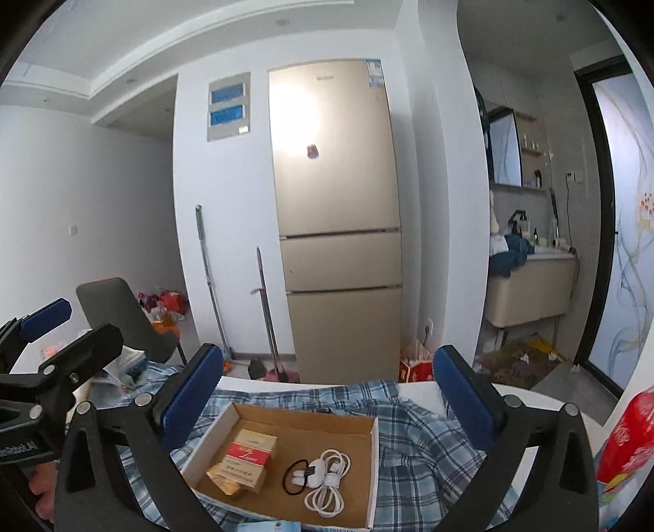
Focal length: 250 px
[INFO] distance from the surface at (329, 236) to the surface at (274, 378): 101.5 centimeters.
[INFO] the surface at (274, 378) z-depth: 150.7 centimeters.
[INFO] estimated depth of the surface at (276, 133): 95.3 centimeters.
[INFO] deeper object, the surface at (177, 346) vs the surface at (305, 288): The surface at (177, 346).
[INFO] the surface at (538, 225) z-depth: 138.4 centimeters.
